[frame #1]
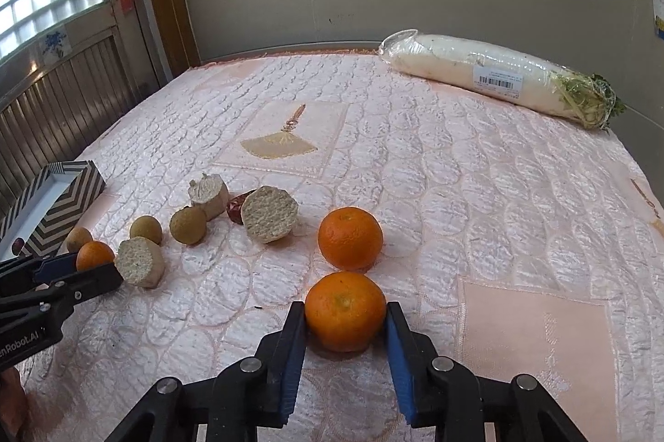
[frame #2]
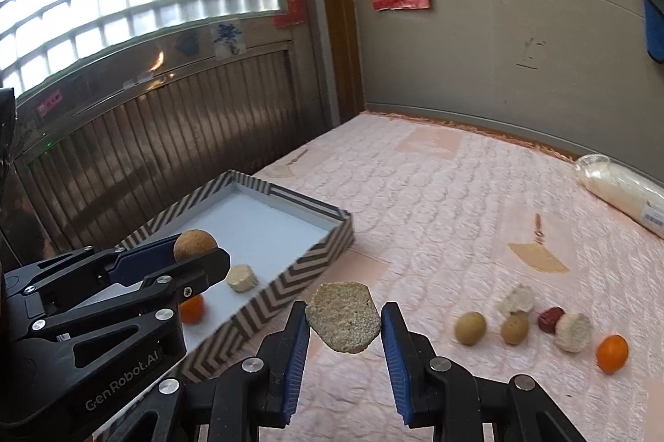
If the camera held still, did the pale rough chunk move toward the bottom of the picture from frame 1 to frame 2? Yes.
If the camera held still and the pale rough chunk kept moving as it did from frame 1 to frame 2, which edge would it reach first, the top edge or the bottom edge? The bottom edge.
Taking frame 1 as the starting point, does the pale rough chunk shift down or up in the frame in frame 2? Down.
